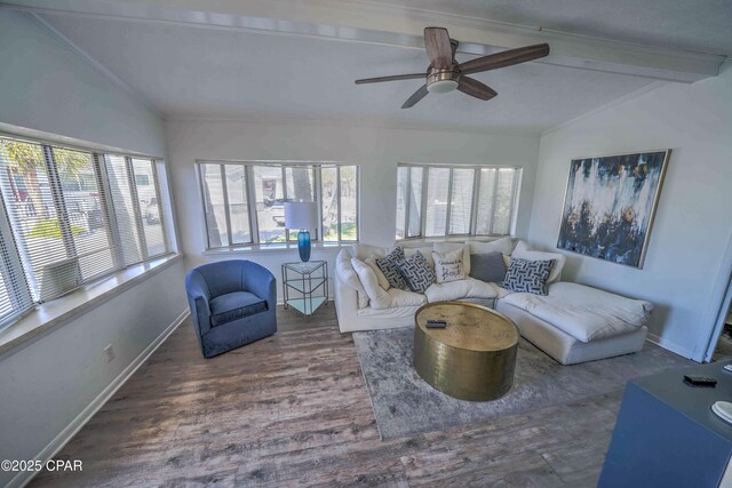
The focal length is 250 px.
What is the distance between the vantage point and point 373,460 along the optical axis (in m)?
1.54

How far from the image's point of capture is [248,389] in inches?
81.7

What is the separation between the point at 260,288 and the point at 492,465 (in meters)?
2.45

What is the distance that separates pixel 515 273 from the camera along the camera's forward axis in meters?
3.25

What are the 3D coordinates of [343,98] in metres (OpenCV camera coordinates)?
(-0.24, -1.57, 2.75)

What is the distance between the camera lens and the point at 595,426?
1.77 metres

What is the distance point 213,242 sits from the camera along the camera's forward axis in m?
3.47

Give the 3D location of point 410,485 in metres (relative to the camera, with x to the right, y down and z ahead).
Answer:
(0.24, 1.34, 1.41)

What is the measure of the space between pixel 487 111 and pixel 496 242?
5.96 ft

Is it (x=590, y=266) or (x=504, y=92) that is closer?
(x=504, y=92)

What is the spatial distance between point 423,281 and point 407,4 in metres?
2.53

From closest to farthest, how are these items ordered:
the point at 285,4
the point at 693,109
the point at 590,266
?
1. the point at 285,4
2. the point at 693,109
3. the point at 590,266

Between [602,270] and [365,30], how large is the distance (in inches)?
148

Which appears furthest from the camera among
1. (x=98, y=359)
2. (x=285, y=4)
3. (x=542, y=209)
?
(x=542, y=209)

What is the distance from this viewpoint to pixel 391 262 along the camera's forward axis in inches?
127

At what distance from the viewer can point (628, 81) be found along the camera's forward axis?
259cm

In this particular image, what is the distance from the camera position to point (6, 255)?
60.0 inches

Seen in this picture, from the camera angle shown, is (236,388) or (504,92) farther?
(504,92)

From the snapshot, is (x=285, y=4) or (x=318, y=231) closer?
(x=285, y=4)

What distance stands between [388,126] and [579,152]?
8.55 ft

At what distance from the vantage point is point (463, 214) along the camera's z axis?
4.31 metres

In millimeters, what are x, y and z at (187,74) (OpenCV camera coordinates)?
(-1566, -1481, 2227)

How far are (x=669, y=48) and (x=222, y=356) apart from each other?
15.4 feet
